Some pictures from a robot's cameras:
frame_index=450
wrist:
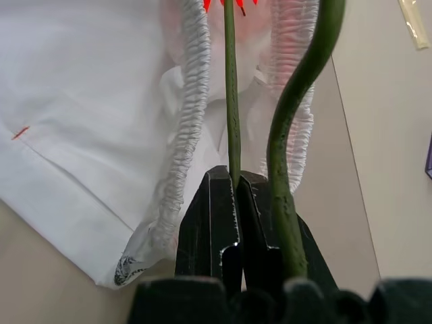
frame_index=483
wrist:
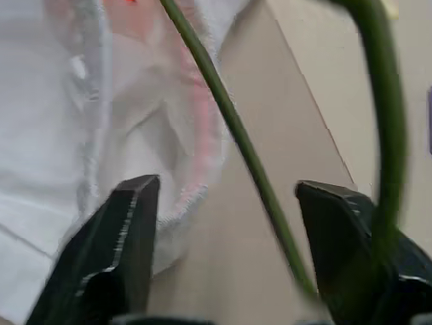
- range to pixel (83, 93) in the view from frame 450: 19.0cm
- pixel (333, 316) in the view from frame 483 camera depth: 7.8cm
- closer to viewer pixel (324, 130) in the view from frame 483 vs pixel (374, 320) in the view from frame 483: pixel (374, 320) in the view from frame 483
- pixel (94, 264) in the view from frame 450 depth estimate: 16.1cm
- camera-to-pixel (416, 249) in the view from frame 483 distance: 6.7cm
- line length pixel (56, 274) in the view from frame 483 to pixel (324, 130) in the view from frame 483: 31.3cm
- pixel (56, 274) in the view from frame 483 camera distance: 6.0cm
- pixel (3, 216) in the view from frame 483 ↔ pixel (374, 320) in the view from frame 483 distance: 19.7cm
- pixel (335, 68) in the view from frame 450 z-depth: 33.1cm
